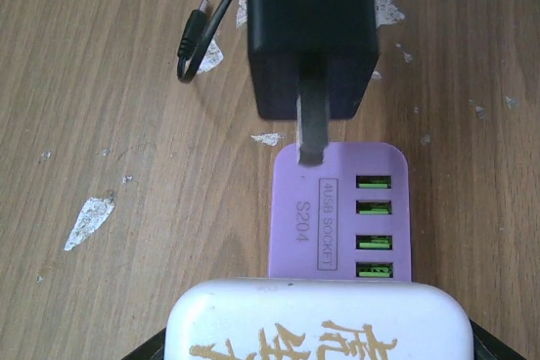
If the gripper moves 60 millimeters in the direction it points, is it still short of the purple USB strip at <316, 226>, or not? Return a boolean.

False

